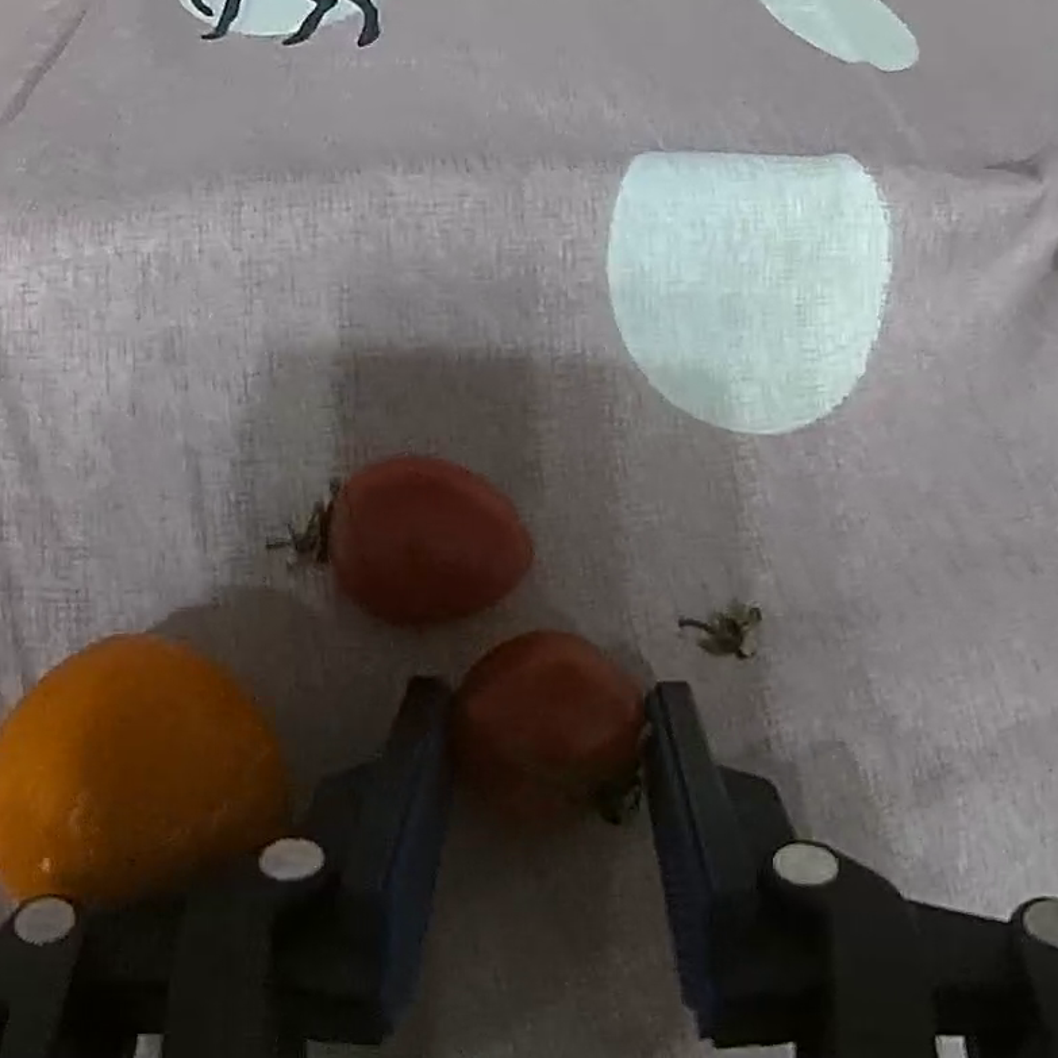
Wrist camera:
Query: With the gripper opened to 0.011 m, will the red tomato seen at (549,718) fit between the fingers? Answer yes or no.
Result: no
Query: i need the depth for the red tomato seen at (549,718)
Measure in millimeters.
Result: 106
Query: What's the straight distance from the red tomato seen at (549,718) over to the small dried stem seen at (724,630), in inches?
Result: 1.8
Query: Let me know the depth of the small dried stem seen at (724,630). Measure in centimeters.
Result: 14.1
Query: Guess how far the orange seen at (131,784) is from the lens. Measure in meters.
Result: 0.080
